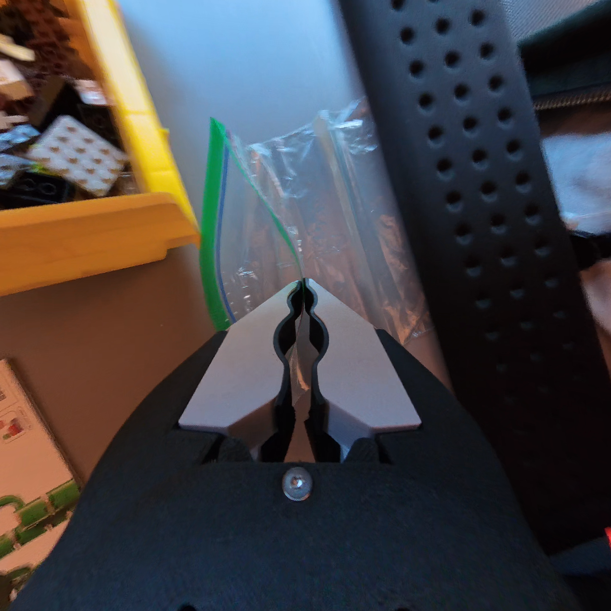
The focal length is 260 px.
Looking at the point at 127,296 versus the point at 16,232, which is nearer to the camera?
the point at 16,232

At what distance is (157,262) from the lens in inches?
6.84

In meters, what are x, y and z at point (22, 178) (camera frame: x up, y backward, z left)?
(0.065, -0.130, 0.143)

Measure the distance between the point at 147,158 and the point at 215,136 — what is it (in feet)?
0.221

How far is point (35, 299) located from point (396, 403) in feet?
0.747

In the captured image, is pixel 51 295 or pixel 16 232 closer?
pixel 16 232

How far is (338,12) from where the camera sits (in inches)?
7.08

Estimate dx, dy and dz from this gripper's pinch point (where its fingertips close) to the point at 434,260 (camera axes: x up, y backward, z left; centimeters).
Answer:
(1.5, -1.5, -8.5)

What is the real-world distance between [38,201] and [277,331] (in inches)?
5.78

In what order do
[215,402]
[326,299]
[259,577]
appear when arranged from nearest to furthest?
[259,577], [215,402], [326,299]

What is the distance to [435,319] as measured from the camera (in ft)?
0.584

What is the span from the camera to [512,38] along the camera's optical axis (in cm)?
16.4

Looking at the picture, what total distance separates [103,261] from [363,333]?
13.0 centimetres

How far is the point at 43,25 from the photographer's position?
0.470 ft

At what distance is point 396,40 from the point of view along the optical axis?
0.530 feet

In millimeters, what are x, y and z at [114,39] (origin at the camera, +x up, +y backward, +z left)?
(129, -124, 93)

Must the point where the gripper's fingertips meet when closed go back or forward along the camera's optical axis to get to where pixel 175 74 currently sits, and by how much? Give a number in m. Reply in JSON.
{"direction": "forward", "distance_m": 0.022}

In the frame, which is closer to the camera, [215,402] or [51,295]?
[215,402]

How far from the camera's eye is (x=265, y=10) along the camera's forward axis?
17.8cm

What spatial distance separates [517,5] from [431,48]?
0.080 metres

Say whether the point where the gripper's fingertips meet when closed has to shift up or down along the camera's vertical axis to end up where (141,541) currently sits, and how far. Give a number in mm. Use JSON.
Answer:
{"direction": "down", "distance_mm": 54}

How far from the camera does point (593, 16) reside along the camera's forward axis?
0.145 meters

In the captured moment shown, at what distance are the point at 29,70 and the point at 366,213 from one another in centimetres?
21.0

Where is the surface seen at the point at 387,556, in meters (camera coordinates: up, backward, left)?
(-0.041, -0.041, -0.013)

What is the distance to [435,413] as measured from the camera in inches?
2.63

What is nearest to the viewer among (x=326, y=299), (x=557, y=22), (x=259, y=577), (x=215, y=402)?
(x=259, y=577)

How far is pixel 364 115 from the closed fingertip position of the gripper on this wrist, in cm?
13.1
